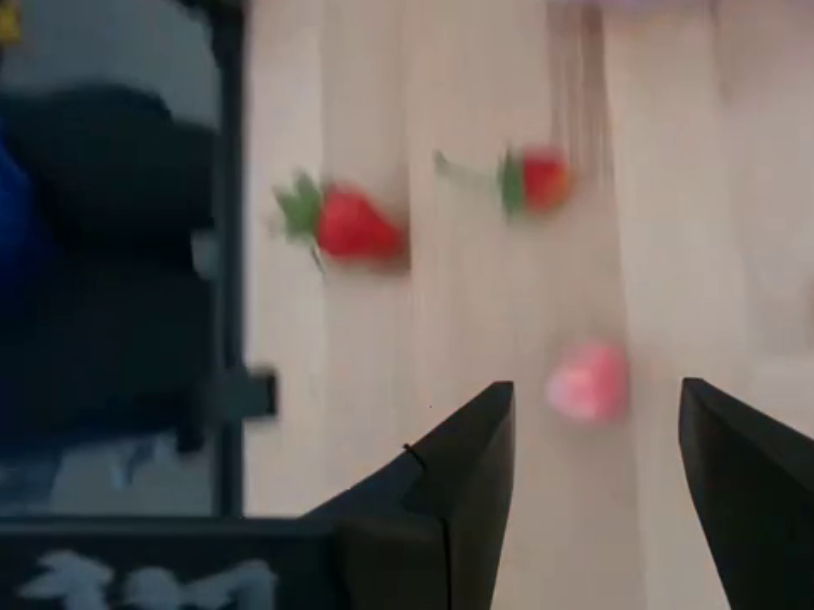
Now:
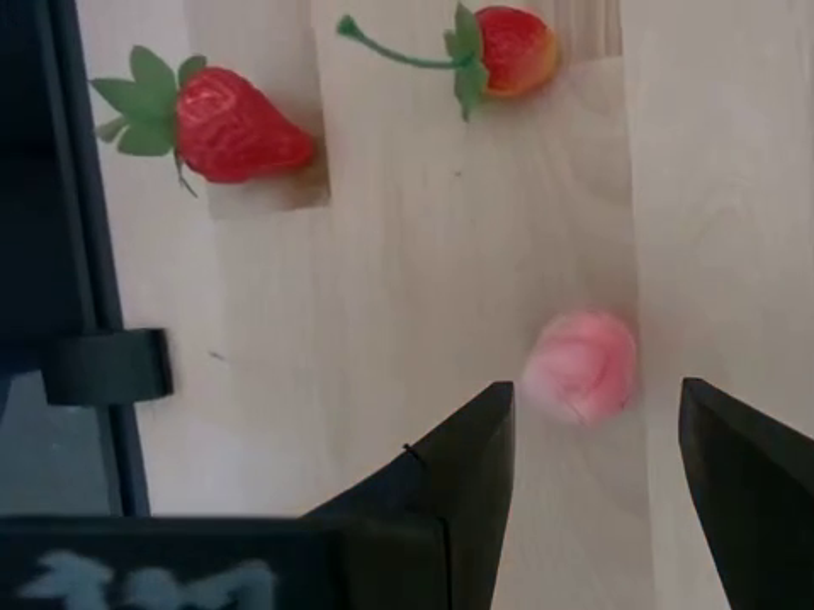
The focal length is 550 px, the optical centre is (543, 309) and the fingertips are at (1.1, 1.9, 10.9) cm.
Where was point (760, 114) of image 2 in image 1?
[706, 218]
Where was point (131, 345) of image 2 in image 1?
[251, 376]
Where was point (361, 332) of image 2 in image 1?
[426, 367]
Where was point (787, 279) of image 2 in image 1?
[729, 328]
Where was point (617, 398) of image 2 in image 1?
[613, 407]
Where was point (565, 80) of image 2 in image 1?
[575, 198]
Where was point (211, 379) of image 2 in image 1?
[307, 403]
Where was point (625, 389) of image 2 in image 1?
[619, 402]
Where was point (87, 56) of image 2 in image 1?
[254, 175]
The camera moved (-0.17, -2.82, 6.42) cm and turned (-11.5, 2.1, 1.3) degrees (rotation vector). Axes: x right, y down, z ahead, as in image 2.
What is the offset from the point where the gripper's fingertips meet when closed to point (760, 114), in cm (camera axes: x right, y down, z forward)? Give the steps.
In image 1: (706, 218)
Lens distortion: small
With the camera's turn undone = (706, 218) rotated by (11.5, -2.1, -1.3) degrees = (689, 97)
Disparity in x = 689 - 760 = -71 px
Pixels from centre = 689 - 543 = 146 px
Depth = (focal length × move right - pixels from centre × move ahead) / disparity = (550 × (-0.17) - 146 × 6.42) / (-71) = (-93.5 - 937.32) / (-71) = -1030.82 / (-71) = 14.5 cm
Right of the camera = (x - centre x) × depth / focal length = (760 - 543) × 14.5 / 550 = 5.7 cm
Down from the camera = (y - centre y) × depth / focal length = (114 - 309) × 14.5 / 550 = -5.1 cm
Offset = (right, down, depth) - fingertips = (5.7, -5.1, 14.5) - (1.1, 1.9, 10.9) = (4.6, -7.0, 3.6) cm
Between the fingers? no
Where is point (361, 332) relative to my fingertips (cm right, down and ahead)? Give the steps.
In image 1: (426, 367)
Lens distortion: small
With the camera's turn undone = (426, 367) rotated by (11.5, -2.1, -1.3) degrees = (405, 259)
Disparity in y = 259 - 332 = -73 px
Pixels from centre = 259 - 309 = -50 px
Depth = (focal length × move down - pixels from centre × move ahead) / disparity = (550 × (-2.82) - (-50) × 6.42) / (-73) = (-1551 - (-321)) / (-73) = -1230 / (-73) = 16.8 cm
Right of the camera = (x - centre x) × depth / focal length = (361 - 543) × 16.8 / 550 = -5.6 cm
Down from the camera = (y - centre y) × depth / focal length = (332 - 309) × 16.8 / 550 = 0.7 cm
Offset = (right, down, depth) - fingertips = (-5.6, 0.7, 16.8) - (1.1, 1.9, 10.9) = (-6.7, -1.2, 5.9) cm
Between the fingers? no
